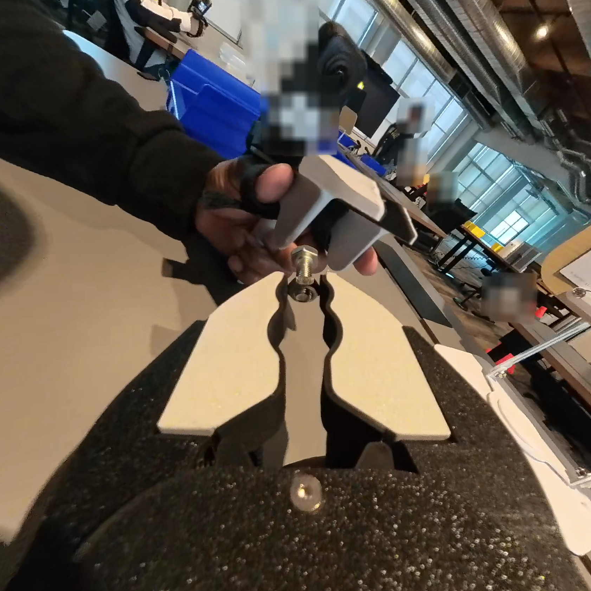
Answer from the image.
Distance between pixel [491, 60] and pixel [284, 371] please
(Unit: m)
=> 6.537
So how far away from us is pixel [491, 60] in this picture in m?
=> 4.400
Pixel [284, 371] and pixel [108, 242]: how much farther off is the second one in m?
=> 0.133
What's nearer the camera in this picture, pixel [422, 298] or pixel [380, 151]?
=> pixel [422, 298]
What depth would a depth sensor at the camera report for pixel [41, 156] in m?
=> 0.217
